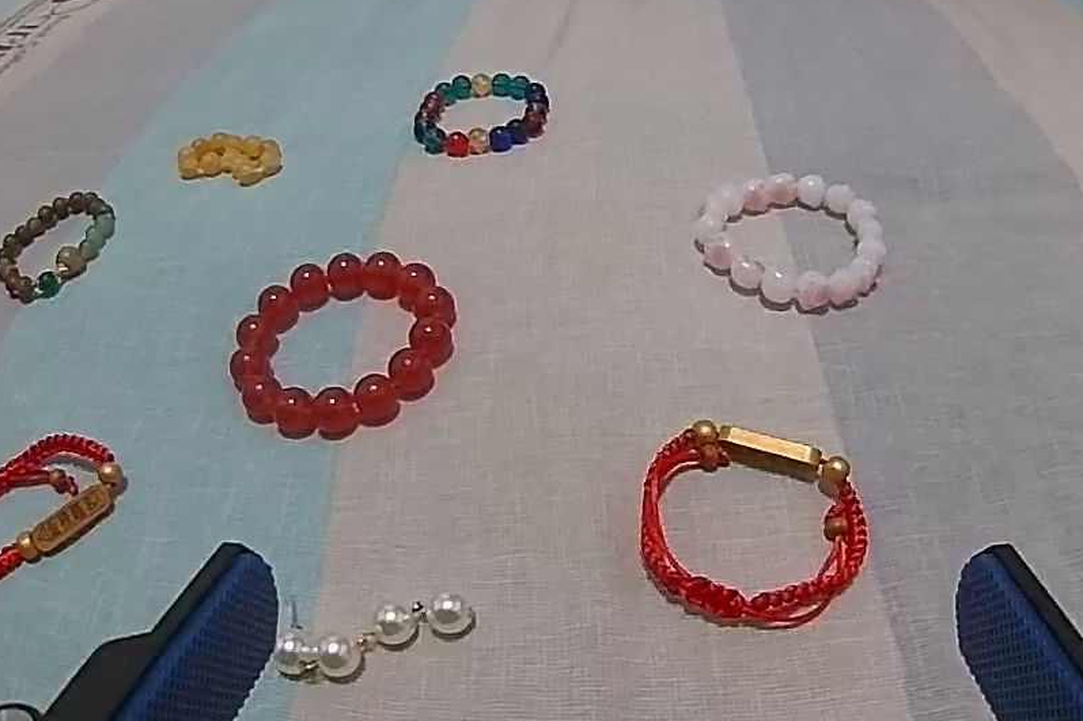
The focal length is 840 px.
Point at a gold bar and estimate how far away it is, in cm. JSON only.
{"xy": [749, 447], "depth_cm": 22.9}
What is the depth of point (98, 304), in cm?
27.3
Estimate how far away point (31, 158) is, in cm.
35.2
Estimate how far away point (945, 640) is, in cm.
19.2
